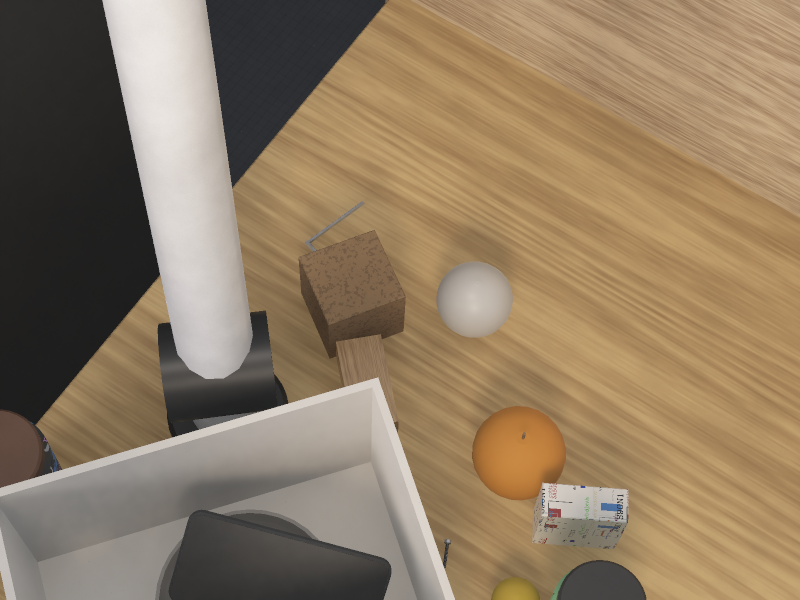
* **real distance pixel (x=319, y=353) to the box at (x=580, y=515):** 0.28 meters.
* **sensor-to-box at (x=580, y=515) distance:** 1.20 meters.
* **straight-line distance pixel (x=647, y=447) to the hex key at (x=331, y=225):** 0.35 meters.
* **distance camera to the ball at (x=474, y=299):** 1.29 meters.
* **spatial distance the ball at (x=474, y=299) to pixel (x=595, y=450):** 0.17 meters.
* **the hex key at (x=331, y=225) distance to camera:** 1.39 meters.
